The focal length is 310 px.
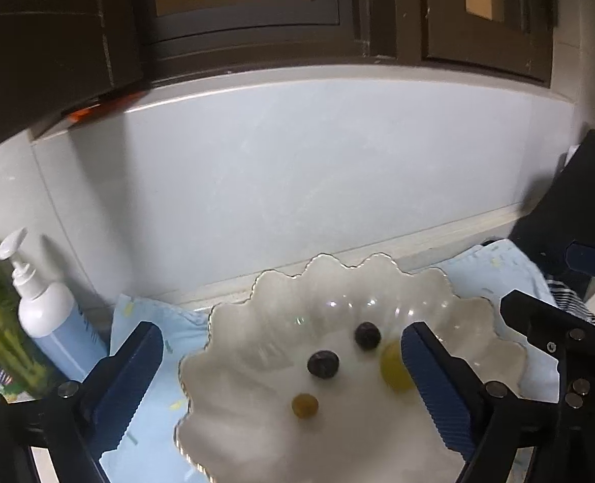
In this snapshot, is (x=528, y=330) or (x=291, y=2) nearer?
(x=528, y=330)

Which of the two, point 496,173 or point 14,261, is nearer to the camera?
point 14,261

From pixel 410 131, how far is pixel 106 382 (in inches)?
12.56

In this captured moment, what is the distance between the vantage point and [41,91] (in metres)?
0.099

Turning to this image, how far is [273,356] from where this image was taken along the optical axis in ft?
0.956

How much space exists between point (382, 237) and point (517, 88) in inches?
12.07

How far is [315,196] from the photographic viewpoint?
0.301 m

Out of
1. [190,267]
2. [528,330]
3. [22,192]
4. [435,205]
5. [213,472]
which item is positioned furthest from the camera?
[435,205]

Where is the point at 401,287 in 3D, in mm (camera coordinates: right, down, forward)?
(109, 48, 313)

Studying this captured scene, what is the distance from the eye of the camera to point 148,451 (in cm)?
21.2

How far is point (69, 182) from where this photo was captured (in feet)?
0.685

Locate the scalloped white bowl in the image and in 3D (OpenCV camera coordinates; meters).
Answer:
[464,330], at (0.163, 0.086, 0.266)

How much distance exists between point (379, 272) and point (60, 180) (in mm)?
321

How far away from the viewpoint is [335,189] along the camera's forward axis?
0.303m

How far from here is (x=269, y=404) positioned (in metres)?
0.255

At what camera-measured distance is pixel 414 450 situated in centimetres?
20.8

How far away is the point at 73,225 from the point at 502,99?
50.2 centimetres

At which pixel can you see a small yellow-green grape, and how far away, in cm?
(305, 406), 23.8 cm

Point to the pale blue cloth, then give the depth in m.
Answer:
(144,467), 0.198 m

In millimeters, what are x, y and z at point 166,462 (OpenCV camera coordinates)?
(-112, 195, 206)
